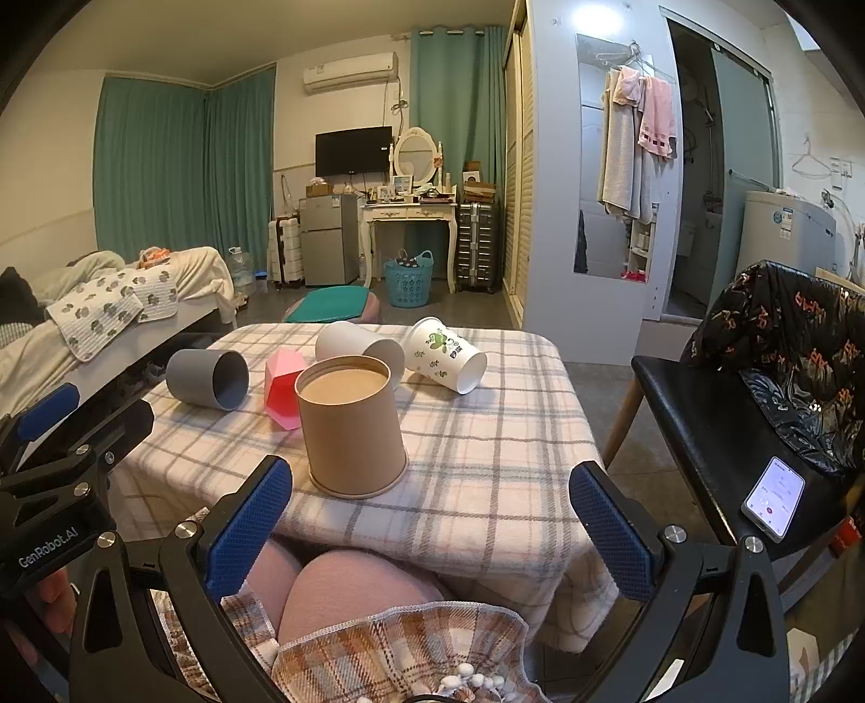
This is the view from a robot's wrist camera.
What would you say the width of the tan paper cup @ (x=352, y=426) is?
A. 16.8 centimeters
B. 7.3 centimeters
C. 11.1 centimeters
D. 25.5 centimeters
B
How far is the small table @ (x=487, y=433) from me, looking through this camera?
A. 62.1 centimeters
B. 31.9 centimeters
B
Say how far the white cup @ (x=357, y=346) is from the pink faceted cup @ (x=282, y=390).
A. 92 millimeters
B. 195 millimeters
A
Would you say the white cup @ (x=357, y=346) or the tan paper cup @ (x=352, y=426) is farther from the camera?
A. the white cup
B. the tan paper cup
A
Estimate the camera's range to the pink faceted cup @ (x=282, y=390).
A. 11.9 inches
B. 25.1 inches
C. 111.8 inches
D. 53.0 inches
A
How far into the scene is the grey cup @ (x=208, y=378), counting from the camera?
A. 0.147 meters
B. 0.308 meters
B
